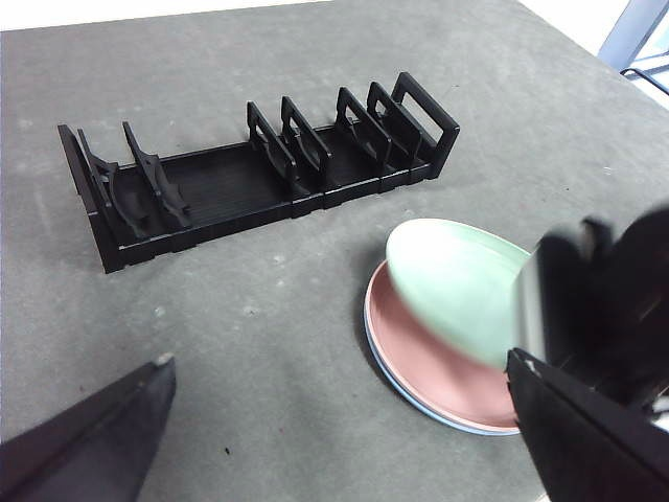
the green plate at column 460, row 282 camera depth: 44.6 centimetres
closer to viewer the pink plate at column 419, row 357 vs the spot at pixel column 620, row 453: the spot at pixel column 620, row 453
Distance (the green plate at column 460, row 282, the pink plate at column 419, row 357): 7.9 centimetres
Distance (the spot at pixel column 599, row 282, the spot at pixel column 287, row 466): 25.9 centimetres
closer to viewer the spot at pixel column 395, row 190 vs the spot at pixel column 337, row 325: the spot at pixel column 337, row 325
distance the spot at pixel column 395, row 190 to the spot at pixel column 589, row 291: 36.0 centimetres
